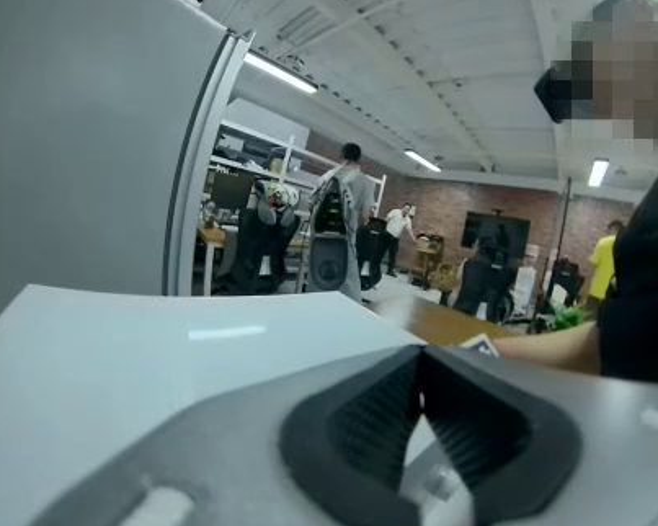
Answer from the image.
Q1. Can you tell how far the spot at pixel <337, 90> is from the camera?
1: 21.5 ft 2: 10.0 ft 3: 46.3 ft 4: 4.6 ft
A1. 2: 10.0 ft

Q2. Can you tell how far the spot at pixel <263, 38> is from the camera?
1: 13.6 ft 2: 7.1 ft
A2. 2: 7.1 ft

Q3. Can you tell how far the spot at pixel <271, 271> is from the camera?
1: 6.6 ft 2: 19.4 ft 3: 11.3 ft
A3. 1: 6.6 ft

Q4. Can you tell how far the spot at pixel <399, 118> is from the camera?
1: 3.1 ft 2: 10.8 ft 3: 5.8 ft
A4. 2: 10.8 ft

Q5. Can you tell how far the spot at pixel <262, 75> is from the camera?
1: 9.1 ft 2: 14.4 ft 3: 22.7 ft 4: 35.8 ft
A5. 1: 9.1 ft

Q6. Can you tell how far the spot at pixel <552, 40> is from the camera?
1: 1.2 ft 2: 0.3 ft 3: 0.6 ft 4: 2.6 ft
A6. 4: 2.6 ft

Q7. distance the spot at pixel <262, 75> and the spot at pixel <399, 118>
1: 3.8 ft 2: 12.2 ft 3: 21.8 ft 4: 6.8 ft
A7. 4: 6.8 ft

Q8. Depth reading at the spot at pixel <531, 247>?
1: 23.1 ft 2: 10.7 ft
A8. 2: 10.7 ft

